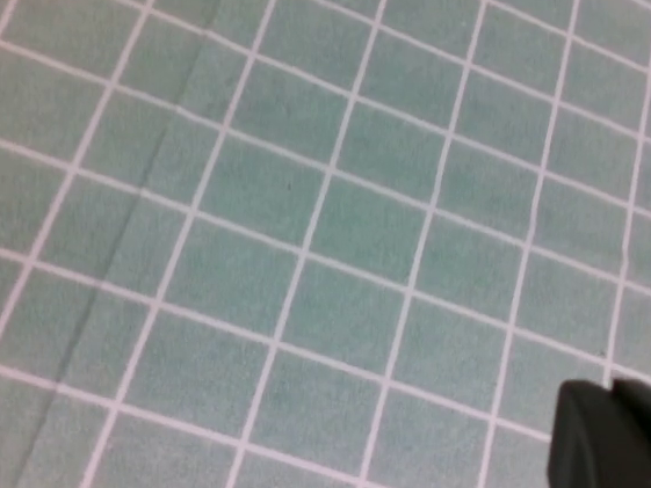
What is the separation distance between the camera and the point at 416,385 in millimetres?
300

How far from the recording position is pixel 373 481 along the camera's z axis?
0.934ft

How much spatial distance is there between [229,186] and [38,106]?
0.083 meters

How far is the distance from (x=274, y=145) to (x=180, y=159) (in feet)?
0.138

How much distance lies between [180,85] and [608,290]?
0.728ft

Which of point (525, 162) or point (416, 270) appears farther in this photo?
point (525, 162)

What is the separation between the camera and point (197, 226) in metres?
0.291

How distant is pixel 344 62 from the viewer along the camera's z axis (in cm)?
33.3

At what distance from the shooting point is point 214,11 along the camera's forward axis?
0.322m

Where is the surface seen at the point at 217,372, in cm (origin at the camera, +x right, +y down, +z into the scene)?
(-4.3, 5.1, 27.8)

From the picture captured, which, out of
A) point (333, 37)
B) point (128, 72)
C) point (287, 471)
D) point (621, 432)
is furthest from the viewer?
point (333, 37)

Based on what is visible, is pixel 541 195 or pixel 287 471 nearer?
pixel 287 471

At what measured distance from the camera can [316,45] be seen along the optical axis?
331 mm

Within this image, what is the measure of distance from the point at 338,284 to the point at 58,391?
0.118 meters

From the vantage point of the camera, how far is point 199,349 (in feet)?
0.913

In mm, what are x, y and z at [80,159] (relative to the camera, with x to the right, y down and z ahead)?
(-99, -35, 285)

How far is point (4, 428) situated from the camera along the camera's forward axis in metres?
0.253

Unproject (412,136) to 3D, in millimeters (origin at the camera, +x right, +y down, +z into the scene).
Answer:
(41, -51, 332)

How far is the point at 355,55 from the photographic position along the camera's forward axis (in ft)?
1.103

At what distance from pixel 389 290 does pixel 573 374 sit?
0.095 metres

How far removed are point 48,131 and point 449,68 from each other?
190 mm

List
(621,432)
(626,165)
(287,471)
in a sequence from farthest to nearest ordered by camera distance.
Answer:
1. (626,165)
2. (287,471)
3. (621,432)

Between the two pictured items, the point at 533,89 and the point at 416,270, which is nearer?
the point at 416,270
